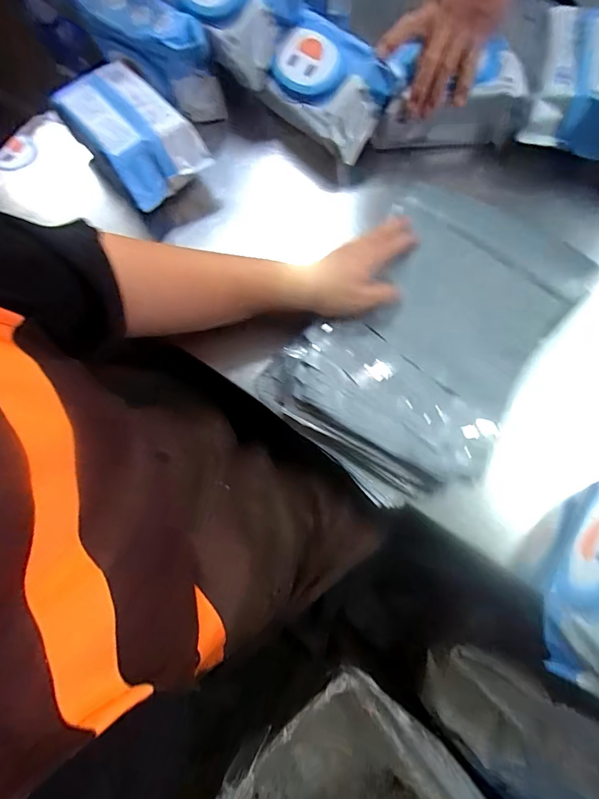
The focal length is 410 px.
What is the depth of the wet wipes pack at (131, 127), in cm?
48.9
